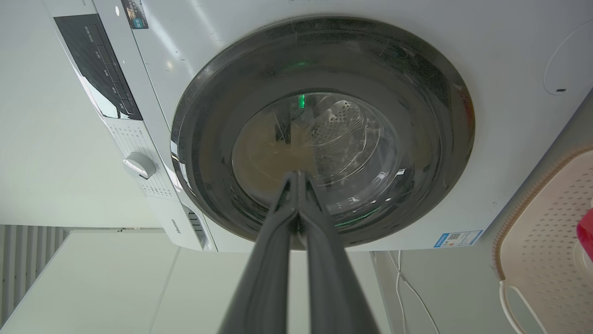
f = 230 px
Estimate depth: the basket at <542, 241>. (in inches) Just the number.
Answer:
15.4
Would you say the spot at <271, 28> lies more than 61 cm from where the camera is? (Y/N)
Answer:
N
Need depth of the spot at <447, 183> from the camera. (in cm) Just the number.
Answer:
41.2
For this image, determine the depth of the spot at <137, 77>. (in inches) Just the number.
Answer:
14.1
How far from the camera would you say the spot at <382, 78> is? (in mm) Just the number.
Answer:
298
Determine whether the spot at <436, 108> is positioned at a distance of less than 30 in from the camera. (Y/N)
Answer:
Y
